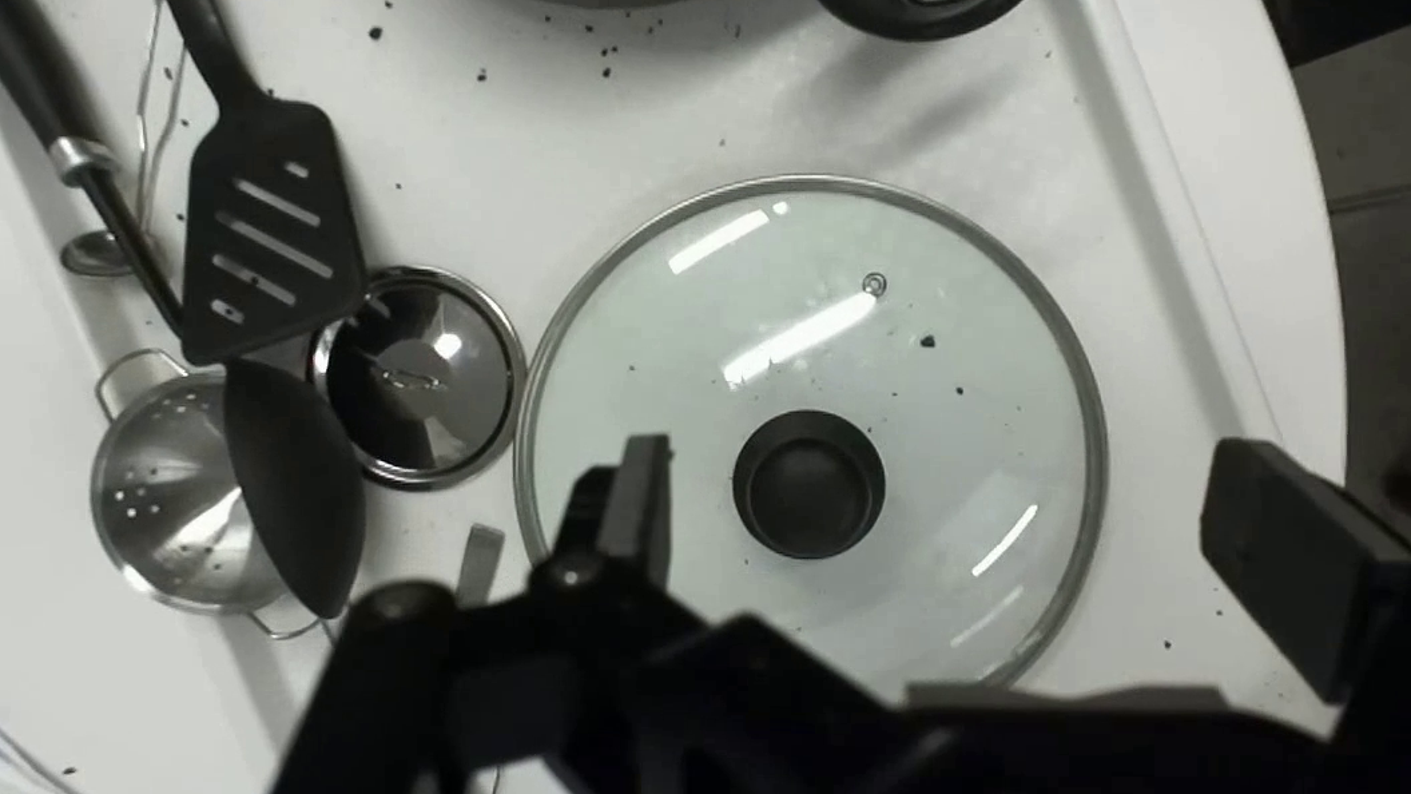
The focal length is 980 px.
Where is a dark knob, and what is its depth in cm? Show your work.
Pixel: (810, 471)
Endpoints: (732, 484), (883, 484)
Span in the image = 883 − 732 = 151 px
Actual span ≈ 5.9 cm
Distance = focal length × actual span ÷ span in the image = 980 × 5.9 ÷ 151 = 38.3 cm
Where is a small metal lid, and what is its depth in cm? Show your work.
Pixel: (418, 368)
Endpoints: (370, 281), (480, 470)
Span in the image = √((480 − 370)² + (470 − 281)²) = 219 px
Actual span ≈ 9.8 cm
Distance = focal length × actual span ÷ span in the image = 980 × 9.8 ÷ 219 = 43.9 cm
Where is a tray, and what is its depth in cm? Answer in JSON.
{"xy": [537, 116], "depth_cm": 43.3}
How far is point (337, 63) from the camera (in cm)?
44.1
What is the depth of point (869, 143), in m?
0.420
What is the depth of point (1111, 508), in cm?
42.1
